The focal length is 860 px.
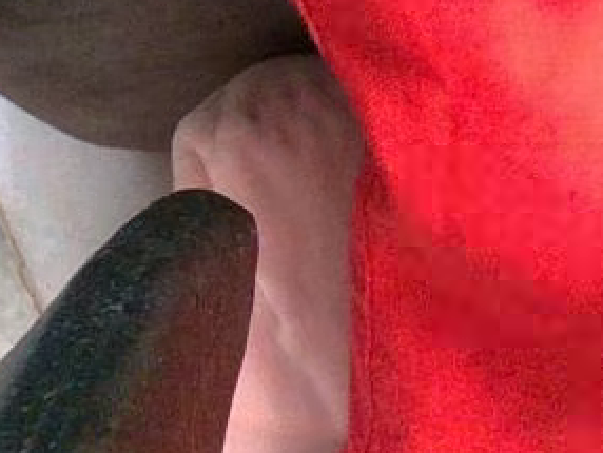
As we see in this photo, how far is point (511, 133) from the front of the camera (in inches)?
3.93

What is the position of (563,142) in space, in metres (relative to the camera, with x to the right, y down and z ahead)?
(0.031, -0.010, 0.099)

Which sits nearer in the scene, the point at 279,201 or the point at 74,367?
the point at 74,367

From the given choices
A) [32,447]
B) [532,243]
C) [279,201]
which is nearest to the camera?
[32,447]

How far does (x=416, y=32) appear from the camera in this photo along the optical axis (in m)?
0.099

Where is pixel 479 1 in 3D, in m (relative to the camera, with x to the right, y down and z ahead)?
(0.020, -0.026, 0.096)

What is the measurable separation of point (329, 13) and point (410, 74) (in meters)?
0.013

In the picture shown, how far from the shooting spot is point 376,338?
0.132 metres

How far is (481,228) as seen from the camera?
10.7cm

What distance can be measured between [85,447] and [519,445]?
8.1 cm

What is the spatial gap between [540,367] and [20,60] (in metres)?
0.199

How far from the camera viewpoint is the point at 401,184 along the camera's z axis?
108 mm

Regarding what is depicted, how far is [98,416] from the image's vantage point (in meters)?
0.063

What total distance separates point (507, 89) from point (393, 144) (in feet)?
0.052

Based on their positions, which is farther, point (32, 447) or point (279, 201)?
point (279, 201)

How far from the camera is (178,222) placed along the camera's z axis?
9.0 cm

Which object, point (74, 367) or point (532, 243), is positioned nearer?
point (74, 367)

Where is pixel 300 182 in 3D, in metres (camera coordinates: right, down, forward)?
(0.000, -0.012, 0.226)

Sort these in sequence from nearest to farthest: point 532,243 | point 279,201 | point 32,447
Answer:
point 32,447
point 532,243
point 279,201

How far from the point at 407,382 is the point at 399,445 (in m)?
0.013

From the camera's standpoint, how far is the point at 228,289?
3.64 inches

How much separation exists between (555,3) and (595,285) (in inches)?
1.43

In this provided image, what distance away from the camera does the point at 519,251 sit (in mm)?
108
